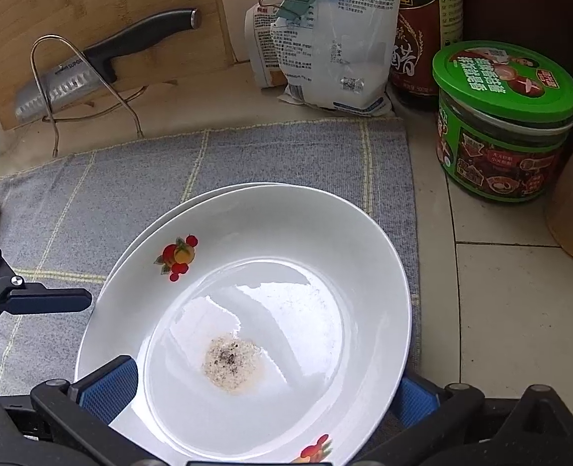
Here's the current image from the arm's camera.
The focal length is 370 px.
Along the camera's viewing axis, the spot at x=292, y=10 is 26 centimetres out.
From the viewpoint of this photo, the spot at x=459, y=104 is 20 centimetres away.
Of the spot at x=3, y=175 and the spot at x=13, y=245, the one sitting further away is the spot at x=3, y=175.
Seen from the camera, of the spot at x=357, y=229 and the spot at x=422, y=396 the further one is the spot at x=357, y=229.
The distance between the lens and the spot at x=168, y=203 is 30 centimetres.
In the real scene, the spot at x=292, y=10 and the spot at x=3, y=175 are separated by 47 centimetres, point to point.
